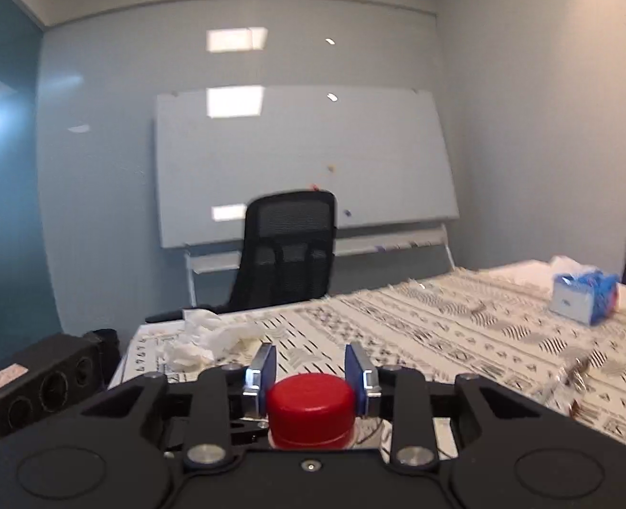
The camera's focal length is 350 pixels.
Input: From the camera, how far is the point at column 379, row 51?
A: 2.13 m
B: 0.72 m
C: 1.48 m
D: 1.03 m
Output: A: 2.13 m
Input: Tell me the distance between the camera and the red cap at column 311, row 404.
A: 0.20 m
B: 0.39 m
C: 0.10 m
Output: C: 0.10 m
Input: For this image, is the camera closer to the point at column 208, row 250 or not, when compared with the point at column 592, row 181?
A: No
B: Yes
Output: A: No
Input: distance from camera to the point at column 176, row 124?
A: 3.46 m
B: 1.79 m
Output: B: 1.79 m
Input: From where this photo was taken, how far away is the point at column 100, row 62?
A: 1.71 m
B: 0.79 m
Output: A: 1.71 m
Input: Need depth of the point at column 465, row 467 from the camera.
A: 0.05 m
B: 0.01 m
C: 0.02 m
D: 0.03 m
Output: A: 0.05 m
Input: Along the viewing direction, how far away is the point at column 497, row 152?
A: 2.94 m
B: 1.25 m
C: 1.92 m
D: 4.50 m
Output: C: 1.92 m
